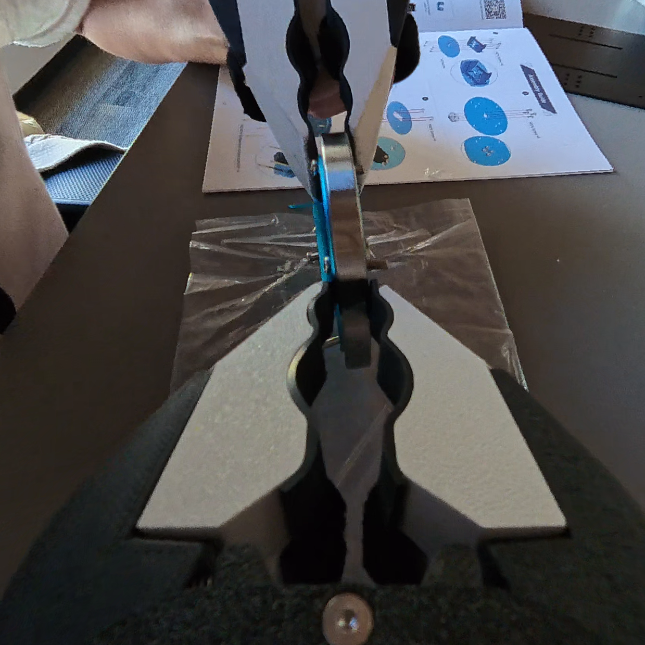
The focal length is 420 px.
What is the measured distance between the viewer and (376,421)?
195 millimetres

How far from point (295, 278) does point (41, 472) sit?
0.494 ft

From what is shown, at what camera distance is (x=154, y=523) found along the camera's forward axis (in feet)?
0.215

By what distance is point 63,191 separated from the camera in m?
0.471

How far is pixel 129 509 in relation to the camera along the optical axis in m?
0.068

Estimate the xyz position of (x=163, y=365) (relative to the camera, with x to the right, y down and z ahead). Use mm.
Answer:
(-79, 22, 219)

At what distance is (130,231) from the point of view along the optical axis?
0.274 metres

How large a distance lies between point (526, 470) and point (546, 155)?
0.301 meters

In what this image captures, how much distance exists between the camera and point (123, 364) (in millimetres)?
221

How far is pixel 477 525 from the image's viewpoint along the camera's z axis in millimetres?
61

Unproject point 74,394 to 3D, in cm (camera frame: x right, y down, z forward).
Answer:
(-11.9, 3.6, 21.3)

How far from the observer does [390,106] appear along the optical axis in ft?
1.110

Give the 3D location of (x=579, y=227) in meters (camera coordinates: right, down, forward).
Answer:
(0.165, -0.060, 0.257)

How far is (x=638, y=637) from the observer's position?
0.047 meters
